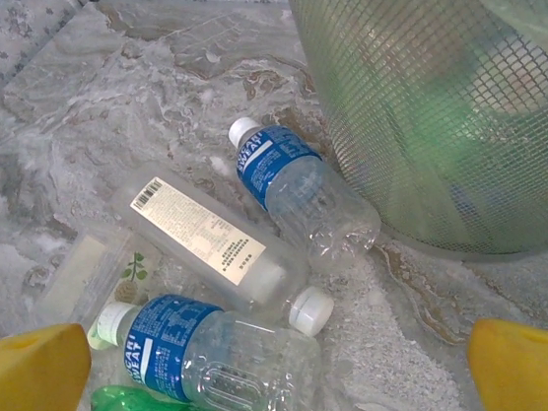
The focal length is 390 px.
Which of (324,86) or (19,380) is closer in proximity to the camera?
(19,380)

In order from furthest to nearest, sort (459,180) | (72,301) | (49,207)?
(49,207) → (72,301) → (459,180)

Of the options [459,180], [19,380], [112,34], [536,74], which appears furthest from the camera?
[112,34]

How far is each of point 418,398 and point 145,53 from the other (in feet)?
1.709

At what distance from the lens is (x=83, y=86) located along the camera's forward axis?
53.2 centimetres

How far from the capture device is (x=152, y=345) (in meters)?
0.245

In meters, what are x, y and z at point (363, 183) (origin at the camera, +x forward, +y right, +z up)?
(0.272, 0.063, 0.015)

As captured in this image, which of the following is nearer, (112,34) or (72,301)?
(72,301)

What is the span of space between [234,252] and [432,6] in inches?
7.69

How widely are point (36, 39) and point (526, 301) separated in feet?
2.597

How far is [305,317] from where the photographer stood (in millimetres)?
252

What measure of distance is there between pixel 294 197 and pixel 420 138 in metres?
0.116

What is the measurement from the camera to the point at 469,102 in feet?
0.486

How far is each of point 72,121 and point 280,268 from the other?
0.388 metres

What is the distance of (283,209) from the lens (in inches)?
11.06

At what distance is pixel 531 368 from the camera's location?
7.3cm

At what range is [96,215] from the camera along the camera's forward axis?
40.1cm

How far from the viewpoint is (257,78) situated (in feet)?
1.462

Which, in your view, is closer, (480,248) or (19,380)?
(19,380)

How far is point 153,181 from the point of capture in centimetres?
32.4

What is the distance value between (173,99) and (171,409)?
34.6 cm

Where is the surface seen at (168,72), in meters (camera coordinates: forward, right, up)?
(0.498, -0.138, 0.174)

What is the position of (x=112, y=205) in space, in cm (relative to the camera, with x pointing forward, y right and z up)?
(33.9, -14.2, 0.0)
